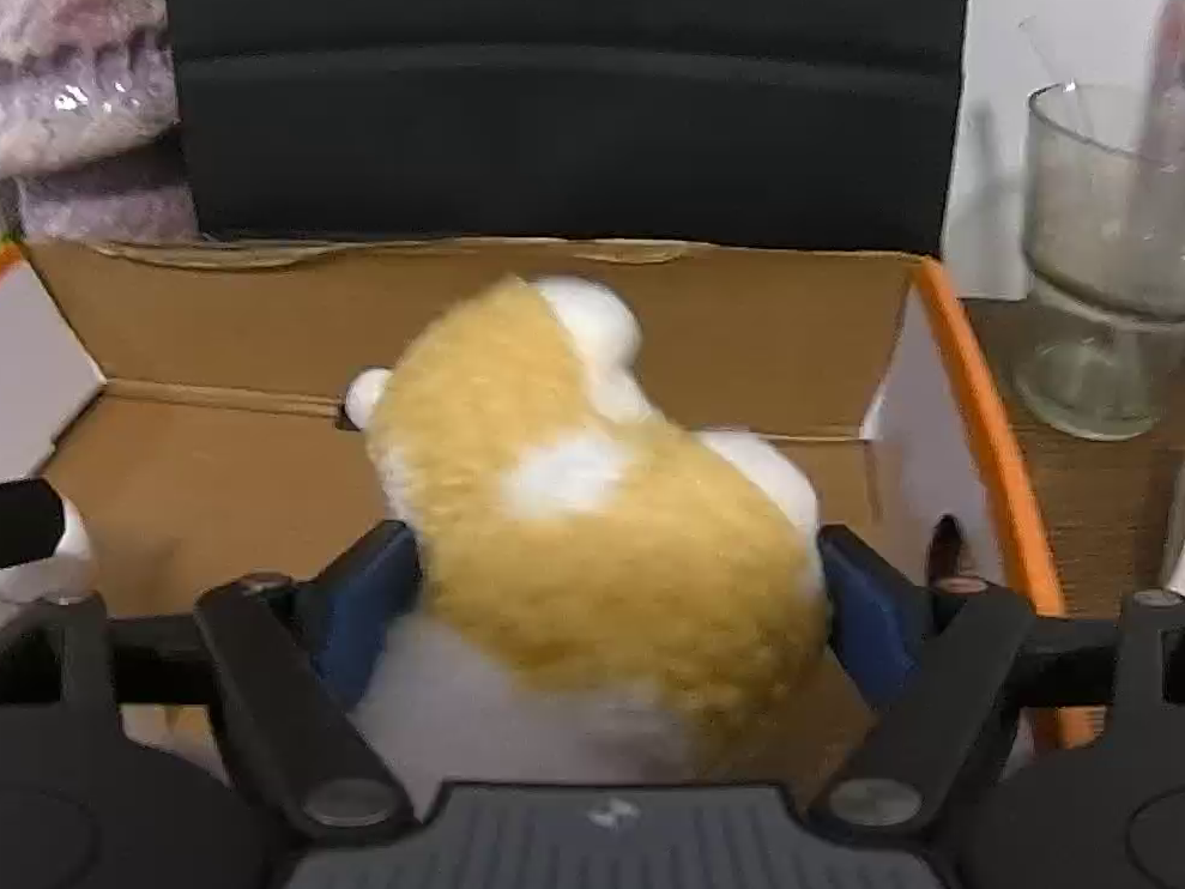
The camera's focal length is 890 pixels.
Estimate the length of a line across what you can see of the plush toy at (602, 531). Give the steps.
Real size: about 5.7 cm
Endpoints: (419, 546), (816, 514)
Apparent size = sqrt((816 - 419)^2 + (546 - 514)^2) = 398 px
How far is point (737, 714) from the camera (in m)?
0.110
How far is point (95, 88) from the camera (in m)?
0.281
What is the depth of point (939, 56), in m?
0.222
